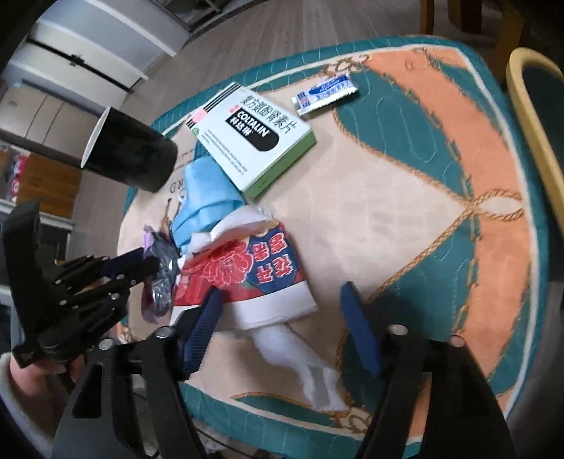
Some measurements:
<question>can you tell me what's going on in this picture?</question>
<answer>a bunch of small items and bits of trash are clustered on a teal, cream and orange patterned cloth. a black gripper reaches in from the bottom, and another black gripper on the left is by a shiny crumpled wrapper. there's a wooden-looking floor in the background.</answer>
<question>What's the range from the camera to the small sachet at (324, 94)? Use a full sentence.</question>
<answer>From the lens, the small sachet at (324, 94) is about 152mm away.</answer>
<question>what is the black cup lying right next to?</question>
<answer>the green and white box</answer>
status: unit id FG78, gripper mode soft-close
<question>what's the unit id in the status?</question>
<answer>the unit id is FG78.</answer>
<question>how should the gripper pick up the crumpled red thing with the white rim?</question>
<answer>pinch it gently by the edge</answer>
